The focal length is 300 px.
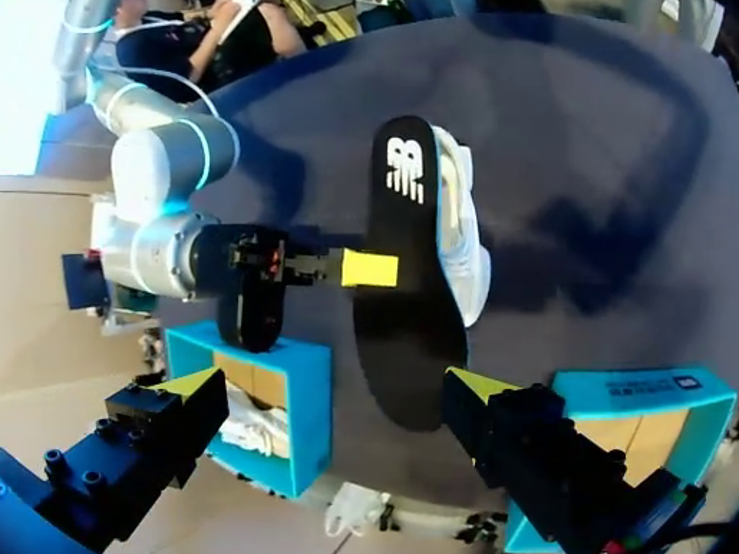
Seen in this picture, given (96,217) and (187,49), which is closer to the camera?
(187,49)

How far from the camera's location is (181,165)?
0.271m

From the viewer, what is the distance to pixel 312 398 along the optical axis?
0.508 m

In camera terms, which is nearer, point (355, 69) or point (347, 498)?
point (355, 69)

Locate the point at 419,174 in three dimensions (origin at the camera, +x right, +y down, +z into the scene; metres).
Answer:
(0.039, -0.077, 0.220)

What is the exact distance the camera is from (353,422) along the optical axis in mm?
562

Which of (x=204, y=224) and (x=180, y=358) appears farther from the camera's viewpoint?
(x=180, y=358)

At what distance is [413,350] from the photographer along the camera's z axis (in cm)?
22.3

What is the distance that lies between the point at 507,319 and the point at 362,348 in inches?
11.84

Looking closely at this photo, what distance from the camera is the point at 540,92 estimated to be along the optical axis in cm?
37.6

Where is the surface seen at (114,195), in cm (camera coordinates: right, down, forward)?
(-133.6, -41.3, 113.6)

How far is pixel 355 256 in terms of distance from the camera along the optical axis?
217 mm

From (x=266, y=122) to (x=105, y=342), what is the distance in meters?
2.260

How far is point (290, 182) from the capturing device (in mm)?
579

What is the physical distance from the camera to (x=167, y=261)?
0.799 ft

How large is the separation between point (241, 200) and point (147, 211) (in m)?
0.383

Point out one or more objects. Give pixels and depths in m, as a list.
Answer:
- insole (402, 293): 0.224 m

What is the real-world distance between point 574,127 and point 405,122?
0.352 metres
